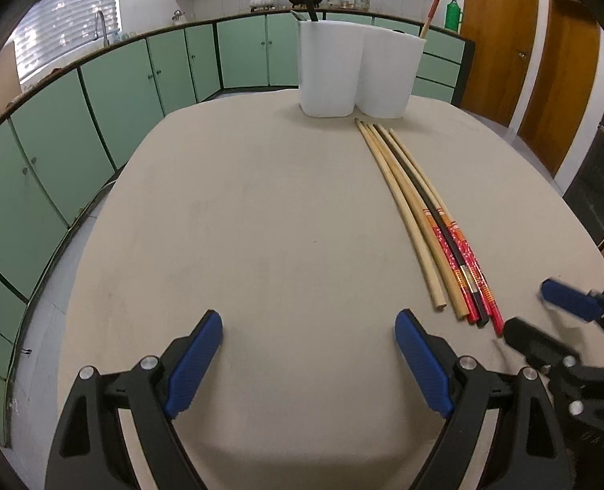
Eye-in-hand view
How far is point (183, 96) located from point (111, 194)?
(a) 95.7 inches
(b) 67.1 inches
b
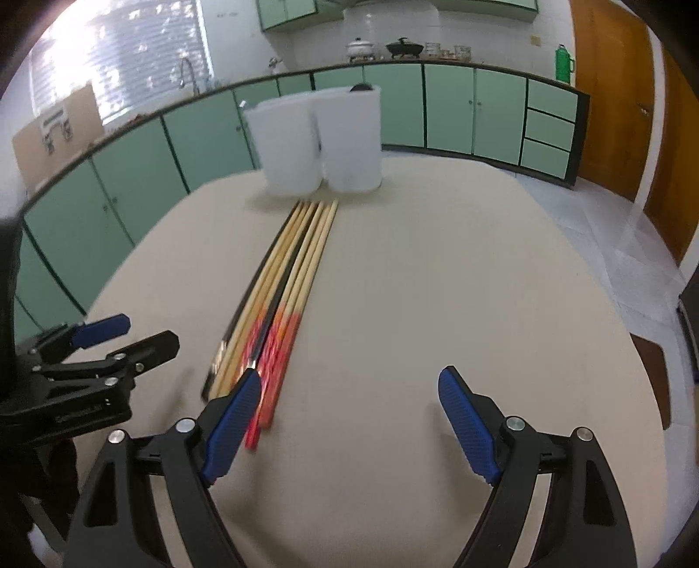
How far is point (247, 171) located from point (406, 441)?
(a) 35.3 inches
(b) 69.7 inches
b
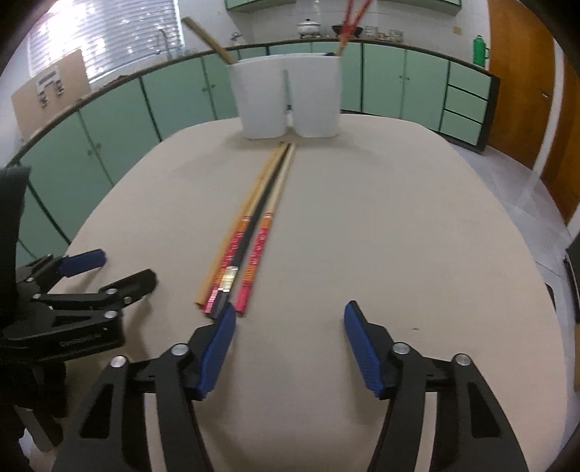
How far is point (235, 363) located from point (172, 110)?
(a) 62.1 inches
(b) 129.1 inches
a
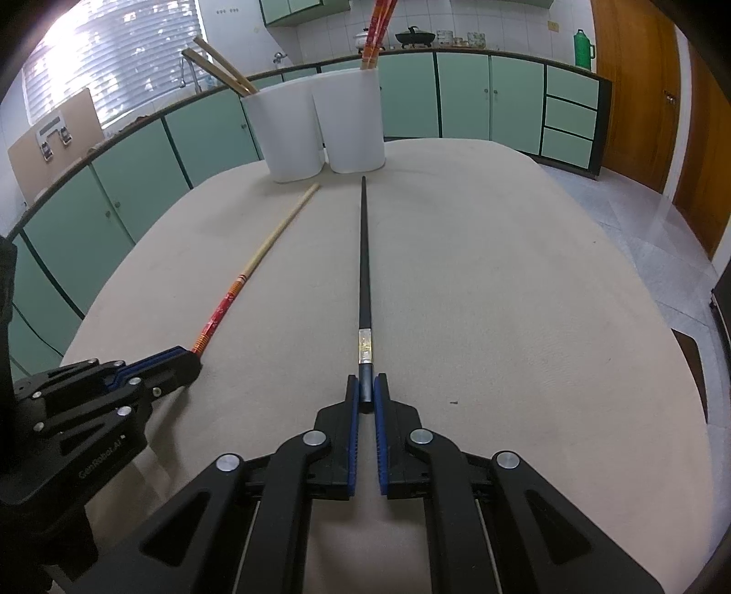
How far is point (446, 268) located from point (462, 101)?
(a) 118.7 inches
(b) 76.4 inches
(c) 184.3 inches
b
